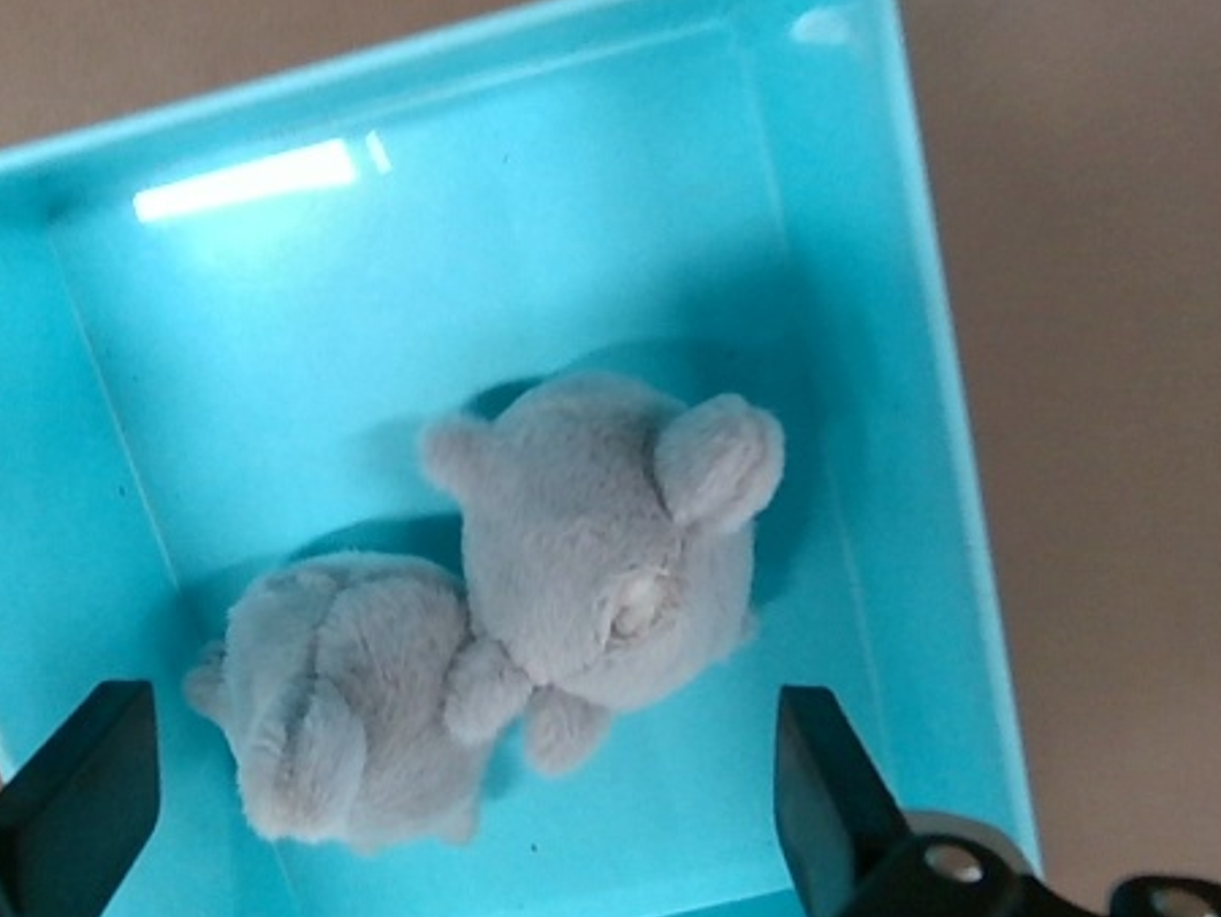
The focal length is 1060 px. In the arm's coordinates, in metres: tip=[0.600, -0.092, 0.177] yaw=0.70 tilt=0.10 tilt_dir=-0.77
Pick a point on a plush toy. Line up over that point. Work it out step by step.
Plush toy: at (552, 581)
Spot straight below the gripper: (489, 489)
Offset right in the picture: about 0.016 m
Offset up in the picture: about -0.020 m
Picture right, in the arm's axes = (cos(yaw), sin(yaw)) = (cos(0.70), sin(0.70)) = (0.765, 0.644)
Picture up, in the arm's axes = (-sin(yaw), cos(yaw)) = (-0.644, 0.765)
Move = offset right * picture right + offset up * picture up = 0.016 * (0.765, 0.644) + (-0.020) * (-0.644, 0.765) = (0.025, -0.005) m
New position = tip + move = (0.600, -0.092) + (0.025, -0.005) = (0.625, -0.097) m
Length of the move = sqrt(0.025^2 + (-0.005)^2) = 0.025 m
Lined up already (within 0.02 m)? 0.025 >= 0.02, so no
